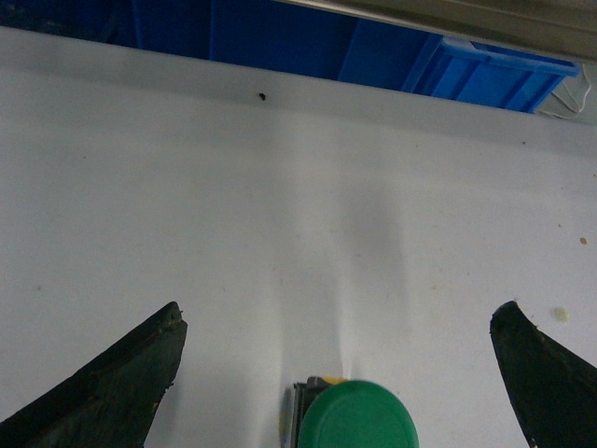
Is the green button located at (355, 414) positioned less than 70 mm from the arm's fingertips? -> Yes.
